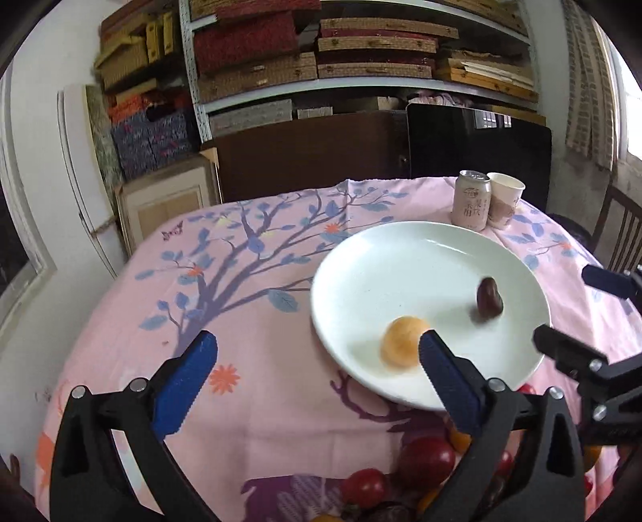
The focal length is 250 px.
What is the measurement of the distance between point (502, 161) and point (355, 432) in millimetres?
1345

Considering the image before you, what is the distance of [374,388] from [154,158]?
4.758ft

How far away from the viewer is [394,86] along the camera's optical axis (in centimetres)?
89.9

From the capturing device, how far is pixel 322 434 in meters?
0.156

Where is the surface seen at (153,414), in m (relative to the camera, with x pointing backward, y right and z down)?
(-0.054, -0.051, 0.047)

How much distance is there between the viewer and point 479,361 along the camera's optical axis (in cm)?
17.6

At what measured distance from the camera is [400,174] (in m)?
1.062

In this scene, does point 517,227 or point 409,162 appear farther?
point 409,162

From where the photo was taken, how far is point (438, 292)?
251 millimetres

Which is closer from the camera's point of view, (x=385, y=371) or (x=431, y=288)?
(x=385, y=371)

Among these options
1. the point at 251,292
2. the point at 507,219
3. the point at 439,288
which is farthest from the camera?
the point at 507,219

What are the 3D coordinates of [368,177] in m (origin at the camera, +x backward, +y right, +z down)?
(-1.072, 0.237, -0.403)

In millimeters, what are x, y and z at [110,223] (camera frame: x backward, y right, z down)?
(-1002, -1153, -233)

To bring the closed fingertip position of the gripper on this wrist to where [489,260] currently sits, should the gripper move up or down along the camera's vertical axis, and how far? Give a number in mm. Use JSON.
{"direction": "up", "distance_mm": 40}

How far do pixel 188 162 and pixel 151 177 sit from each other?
9.55 inches

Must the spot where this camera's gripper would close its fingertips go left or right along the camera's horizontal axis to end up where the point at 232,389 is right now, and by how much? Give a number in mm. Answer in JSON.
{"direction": "left", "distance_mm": 76}

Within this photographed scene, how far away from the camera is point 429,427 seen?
5.68 inches

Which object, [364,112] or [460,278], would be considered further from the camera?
[364,112]

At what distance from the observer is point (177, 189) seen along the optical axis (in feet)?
3.307

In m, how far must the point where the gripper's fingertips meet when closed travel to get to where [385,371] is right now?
0.092

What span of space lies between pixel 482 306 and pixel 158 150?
1461mm

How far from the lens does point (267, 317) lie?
261 millimetres

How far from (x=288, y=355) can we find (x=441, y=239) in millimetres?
246

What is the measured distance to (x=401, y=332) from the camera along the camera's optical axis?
0.170 m

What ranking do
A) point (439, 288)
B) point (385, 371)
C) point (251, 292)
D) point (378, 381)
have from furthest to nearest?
1. point (251, 292)
2. point (439, 288)
3. point (385, 371)
4. point (378, 381)

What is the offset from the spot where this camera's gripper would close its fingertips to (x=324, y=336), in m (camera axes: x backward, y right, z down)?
(-0.061, 0.006, 0.022)

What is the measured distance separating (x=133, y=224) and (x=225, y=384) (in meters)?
1.282
